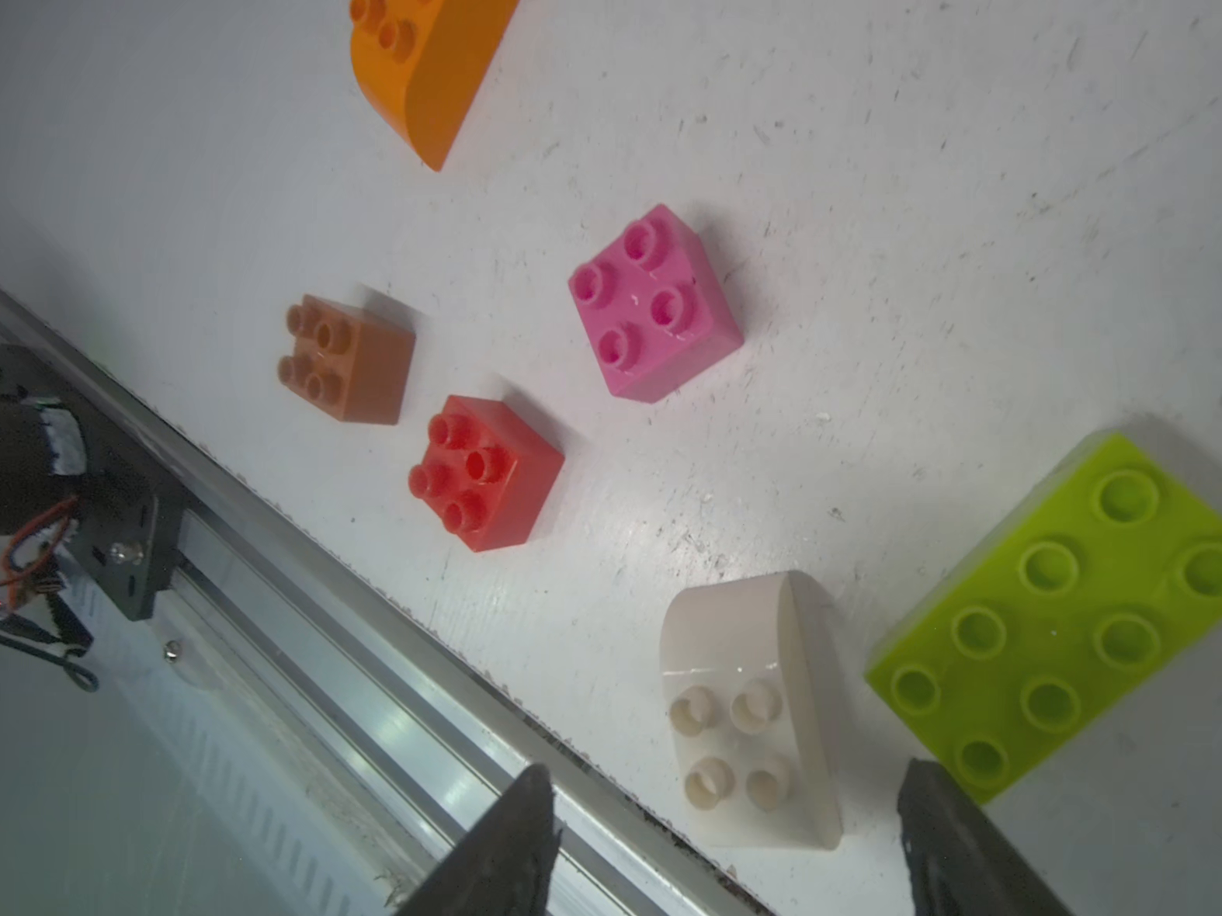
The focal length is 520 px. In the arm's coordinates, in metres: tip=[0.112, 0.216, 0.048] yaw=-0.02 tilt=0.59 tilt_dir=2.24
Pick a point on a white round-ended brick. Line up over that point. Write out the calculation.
White round-ended brick: at (744, 708)
Spot straight below the gripper: (748, 727)
Gap right in the image ≈ -0.001 m
Gap up in the image ≈ 0.004 m
Image right, in the arm's axes = (cos(yaw), sin(yaw)) = (cos(-0.02), sin(-0.02)) = (1.000, -0.020)
Image up, in the arm's axes = (-sin(yaw), cos(yaw)) = (0.020, 1.000)
Move = gap right * image right + gap up * image up = -0.001 * (1.000, -0.020) + 0.004 * (0.020, 1.000) = (-0.001, 0.004) m
Target = tip + move = (0.112, 0.216) + (-0.001, 0.004) = (0.111, 0.220) m
Distance to move = sqrt((-0.001)^2 + 0.004^2) = 0.004 m
Lined up to begin with (within 0.02 m)? 0.004 < 0.02, so yes
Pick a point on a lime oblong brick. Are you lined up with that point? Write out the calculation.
Lime oblong brick: at (1074, 615)
Spot straight below the gripper: (748, 727)
Gap right in the image ≈ 0.057 m
Gap up in the image ≈ 0.030 m
Image right, in the arm's axes = (cos(yaw), sin(yaw)) = (cos(-0.02), sin(-0.02)) = (1.000, -0.020)
Image up, in the arm's axes = (-sin(yaw), cos(yaw)) = (0.020, 1.000)
Move = gap right * image right + gap up * image up = 0.057 * (1.000, -0.020) + 0.030 * (0.020, 1.000) = (0.058, 0.029) m
Target = tip + move = (0.112, 0.216) + (0.058, 0.029) = (0.170, 0.245) m
Distance to move = sqrt(0.058^2 + 0.029^2) = 0.065 m
Lined up (within 0.02 m)? 0.065 >= 0.02, so no
